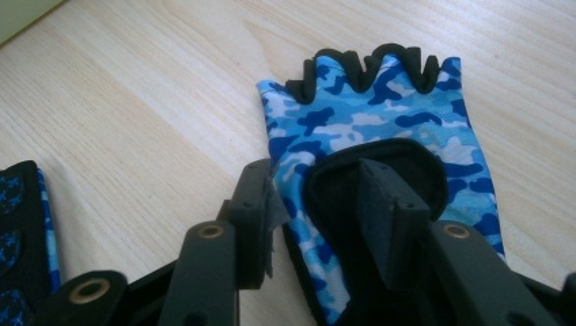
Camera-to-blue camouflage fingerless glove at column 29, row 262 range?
104 mm.
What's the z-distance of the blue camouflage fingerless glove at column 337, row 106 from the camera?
122 mm.
